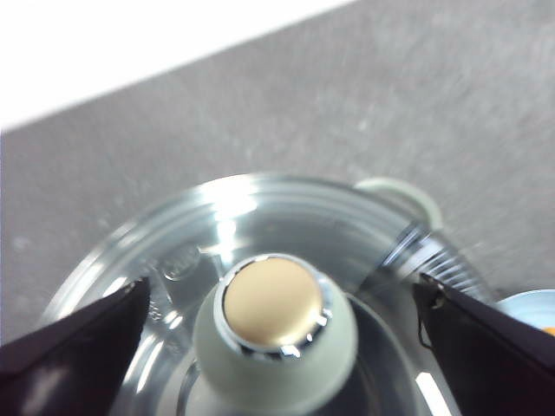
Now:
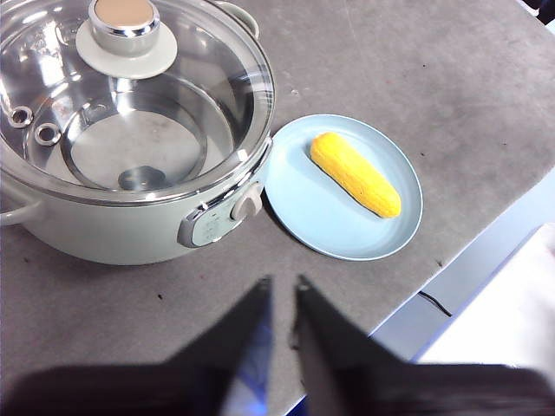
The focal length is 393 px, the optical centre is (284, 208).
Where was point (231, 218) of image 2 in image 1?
out of view
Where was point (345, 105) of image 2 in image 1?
[543, 259]
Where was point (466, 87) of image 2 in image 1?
out of view
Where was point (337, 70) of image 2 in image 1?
[513, 207]
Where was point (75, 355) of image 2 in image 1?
out of view
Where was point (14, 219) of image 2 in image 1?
out of view
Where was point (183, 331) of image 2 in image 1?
out of view
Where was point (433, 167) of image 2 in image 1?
out of view
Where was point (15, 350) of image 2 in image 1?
out of view
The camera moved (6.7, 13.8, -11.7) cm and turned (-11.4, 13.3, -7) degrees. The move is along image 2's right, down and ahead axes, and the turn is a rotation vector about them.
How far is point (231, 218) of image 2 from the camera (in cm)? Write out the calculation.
Same point in image 1: out of view, so can't triangulate
Depth by eye ≈ 33.7 cm
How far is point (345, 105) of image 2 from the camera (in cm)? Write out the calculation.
Same point in image 1: (543, 259)
Lens distortion: small
Corrected for the turn = (543, 259) rotated by (11.4, -13.3, 7) degrees = (423, 201)
Shift in y = 201 - 105 = 96 px
Pixels from centre = 201 - 208 = -7 px
Depth = (focal length * move down - pixels from centre * move ahead) / shift = (393 * 13.8 - (-7) * (-11.7)) / 96 = (5423.4 - 81.9) / 96 = 5341.5 / 96 = 55.6 cm
